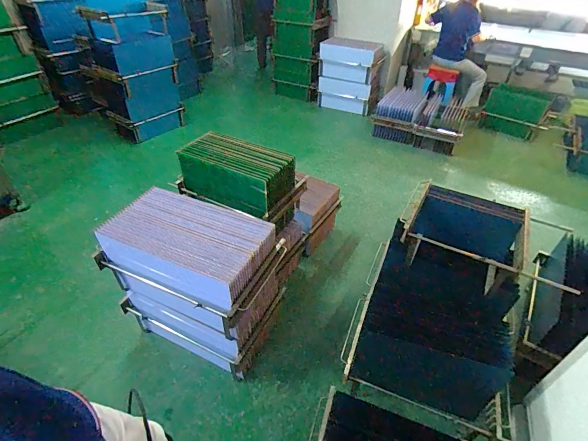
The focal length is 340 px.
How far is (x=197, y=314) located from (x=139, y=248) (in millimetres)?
460

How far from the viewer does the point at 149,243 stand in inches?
51.71

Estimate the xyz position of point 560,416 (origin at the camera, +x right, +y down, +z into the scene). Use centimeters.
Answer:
(96.5, 71.2, 123.7)

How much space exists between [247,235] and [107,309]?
45.23 inches

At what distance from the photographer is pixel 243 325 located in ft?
4.870

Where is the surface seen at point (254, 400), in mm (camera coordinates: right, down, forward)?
(-181, 818, 1552)

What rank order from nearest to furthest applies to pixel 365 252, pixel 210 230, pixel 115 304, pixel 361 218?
pixel 210 230 < pixel 115 304 < pixel 365 252 < pixel 361 218

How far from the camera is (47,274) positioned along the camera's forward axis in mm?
2106

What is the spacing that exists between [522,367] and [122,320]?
2.005 meters

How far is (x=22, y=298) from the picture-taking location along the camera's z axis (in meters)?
1.967

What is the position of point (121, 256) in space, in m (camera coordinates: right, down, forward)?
(-0.702, 0.148, 1.385)

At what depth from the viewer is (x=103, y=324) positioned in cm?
188.2

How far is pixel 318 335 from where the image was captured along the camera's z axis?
5.985 feet

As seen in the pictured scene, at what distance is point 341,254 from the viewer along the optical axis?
2242 mm

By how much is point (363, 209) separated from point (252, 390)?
1689mm

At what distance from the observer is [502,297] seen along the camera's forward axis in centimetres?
155.0

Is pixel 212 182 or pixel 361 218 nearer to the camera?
pixel 212 182

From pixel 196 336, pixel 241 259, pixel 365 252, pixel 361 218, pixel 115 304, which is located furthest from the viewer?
pixel 361 218

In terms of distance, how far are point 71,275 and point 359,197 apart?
2.172 metres

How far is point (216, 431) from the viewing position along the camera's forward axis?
4.765 ft

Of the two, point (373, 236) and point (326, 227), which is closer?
point (326, 227)

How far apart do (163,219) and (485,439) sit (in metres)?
1.538

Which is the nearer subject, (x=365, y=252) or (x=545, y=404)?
(x=545, y=404)
